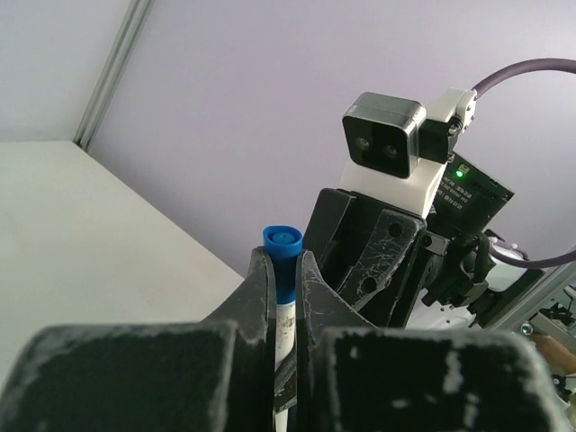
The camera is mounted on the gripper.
1. the spot at pixel x=441, y=44 vs the spot at pixel x=85, y=129, which is further away
Use a full sentence.
As for the spot at pixel x=441, y=44 and the spot at pixel x=85, y=129, the farther away is the spot at pixel x=85, y=129.
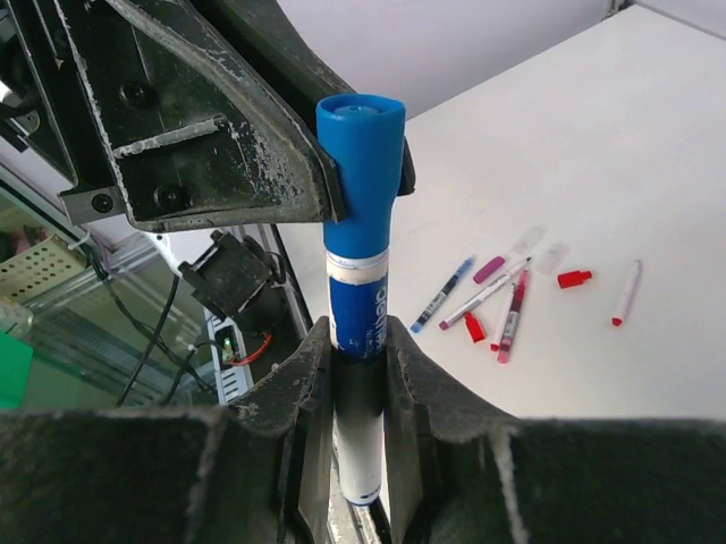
2. the spot at pixel x=624, y=58 vs the spot at pixel x=677, y=239, which is further away
Use a full sentence.
As for the spot at pixel x=624, y=58 and the spot at pixel x=677, y=239, the farther away is the spot at pixel x=624, y=58.
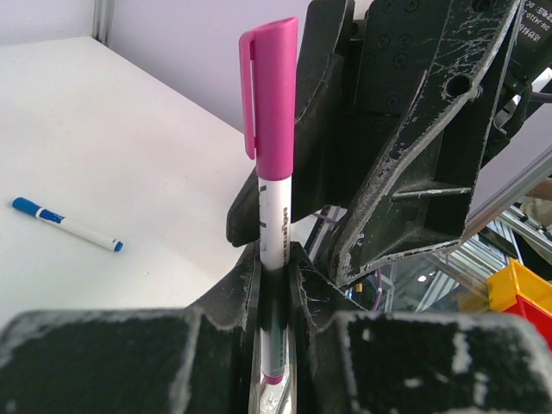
3. the spot at pixel x=256, y=50 vs the spot at pixel x=337, y=270, which is further away
Use a full sentence.
As for the spot at pixel x=256, y=50 and the spot at pixel x=337, y=270, the farther away is the spot at pixel x=337, y=270.
